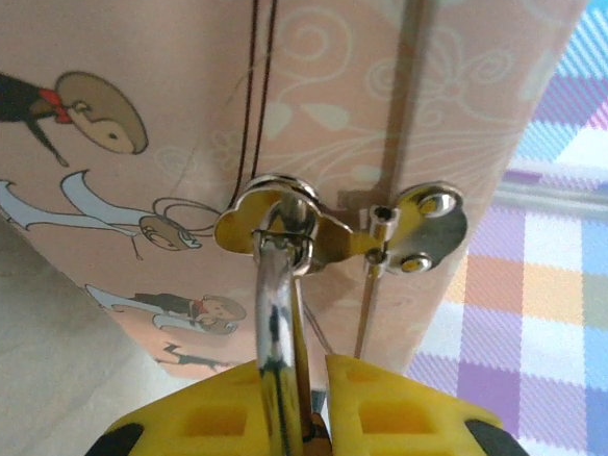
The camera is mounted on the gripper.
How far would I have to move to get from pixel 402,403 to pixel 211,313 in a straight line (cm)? 6.1cm
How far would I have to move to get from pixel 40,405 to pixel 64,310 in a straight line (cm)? 3.1cm
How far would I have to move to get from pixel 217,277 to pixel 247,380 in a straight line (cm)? 2.7cm
